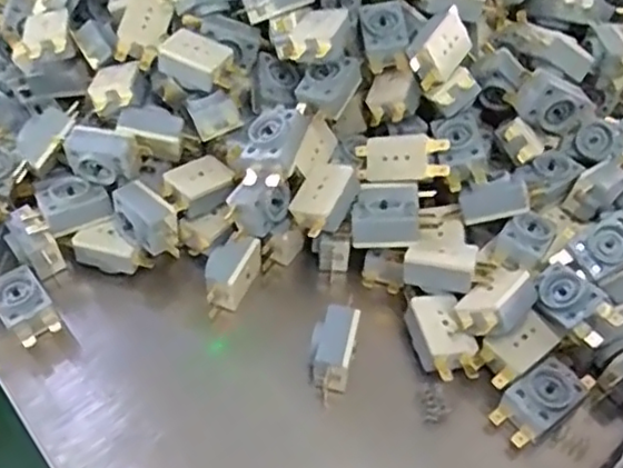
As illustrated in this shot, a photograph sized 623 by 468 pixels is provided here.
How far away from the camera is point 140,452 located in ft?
1.070

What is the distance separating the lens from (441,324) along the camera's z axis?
0.358 metres

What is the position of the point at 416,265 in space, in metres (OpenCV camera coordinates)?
(0.058, 0.017, 0.369)

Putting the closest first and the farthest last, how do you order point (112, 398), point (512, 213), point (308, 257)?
point (112, 398), point (512, 213), point (308, 257)

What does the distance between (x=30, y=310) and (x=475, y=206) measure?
0.253 metres

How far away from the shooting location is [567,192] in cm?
40.9

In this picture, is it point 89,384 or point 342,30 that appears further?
point 342,30

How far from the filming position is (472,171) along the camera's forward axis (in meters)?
0.391

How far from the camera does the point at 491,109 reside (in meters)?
0.426

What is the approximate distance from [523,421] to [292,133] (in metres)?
0.194

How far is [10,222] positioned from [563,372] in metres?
0.316

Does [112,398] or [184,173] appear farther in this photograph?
[184,173]

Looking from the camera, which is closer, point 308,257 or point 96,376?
point 96,376

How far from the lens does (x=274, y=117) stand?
1.247 ft

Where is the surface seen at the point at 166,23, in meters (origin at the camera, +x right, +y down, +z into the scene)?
(-0.090, -0.131, 0.416)

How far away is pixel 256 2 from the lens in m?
0.402

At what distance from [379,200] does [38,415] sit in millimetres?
215

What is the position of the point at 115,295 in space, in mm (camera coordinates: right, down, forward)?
(-116, 36, 395)

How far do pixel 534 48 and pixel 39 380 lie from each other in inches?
13.51

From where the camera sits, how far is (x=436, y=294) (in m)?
0.371

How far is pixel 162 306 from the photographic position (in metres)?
0.391

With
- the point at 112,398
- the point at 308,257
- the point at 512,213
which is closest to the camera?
the point at 112,398

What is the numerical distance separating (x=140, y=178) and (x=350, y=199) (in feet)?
0.408
